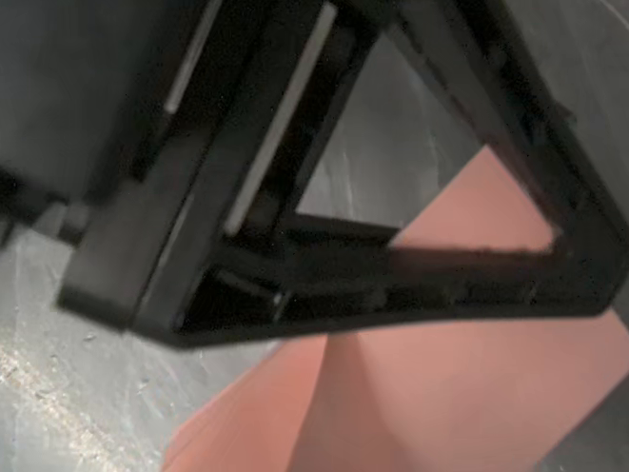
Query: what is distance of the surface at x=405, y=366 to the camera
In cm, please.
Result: 11.2
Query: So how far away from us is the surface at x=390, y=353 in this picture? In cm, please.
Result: 11.1
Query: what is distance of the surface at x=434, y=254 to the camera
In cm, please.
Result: 10.4
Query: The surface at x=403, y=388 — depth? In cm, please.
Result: 11.3
